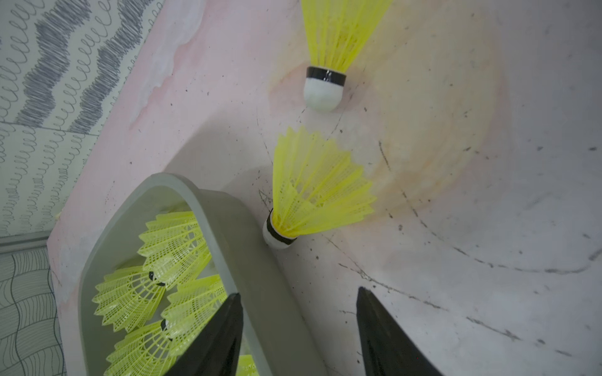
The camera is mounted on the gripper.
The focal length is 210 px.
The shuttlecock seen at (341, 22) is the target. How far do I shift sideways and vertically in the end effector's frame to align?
0.022 metres right, 0.109 metres up
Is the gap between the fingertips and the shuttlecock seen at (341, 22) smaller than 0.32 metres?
yes
